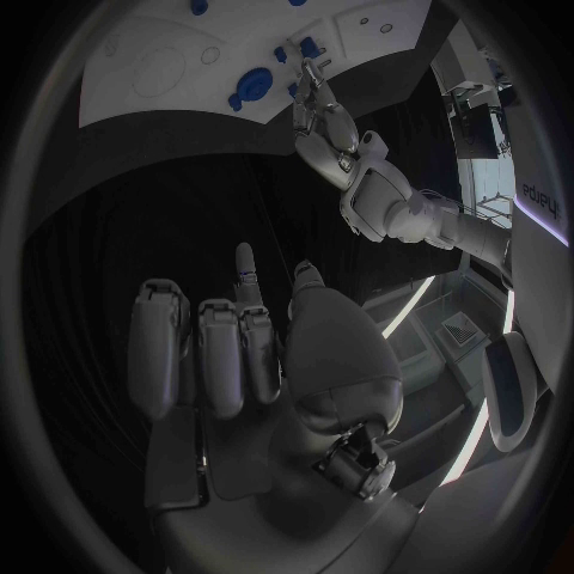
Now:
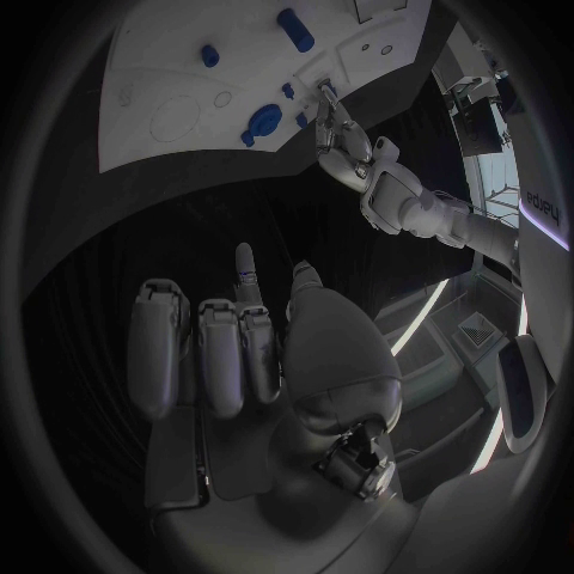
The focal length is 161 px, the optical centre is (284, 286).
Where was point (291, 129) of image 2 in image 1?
[282, 100]
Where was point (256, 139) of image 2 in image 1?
[244, 104]
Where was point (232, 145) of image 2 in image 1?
[219, 108]
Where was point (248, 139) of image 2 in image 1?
[235, 103]
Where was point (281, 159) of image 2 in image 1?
[271, 134]
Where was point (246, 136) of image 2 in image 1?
[234, 100]
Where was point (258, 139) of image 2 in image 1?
[247, 104]
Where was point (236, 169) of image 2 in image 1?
[223, 137]
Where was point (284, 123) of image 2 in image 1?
[274, 91]
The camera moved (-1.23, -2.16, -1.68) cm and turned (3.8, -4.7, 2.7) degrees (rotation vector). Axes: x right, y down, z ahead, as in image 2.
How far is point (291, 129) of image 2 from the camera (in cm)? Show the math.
In image 1: (282, 100)
Lens distortion: too large to triangulate
Depth ≈ 30.0 cm
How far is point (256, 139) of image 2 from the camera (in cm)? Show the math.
In image 1: (244, 104)
Lens distortion: too large to triangulate
Depth ≈ 27.0 cm
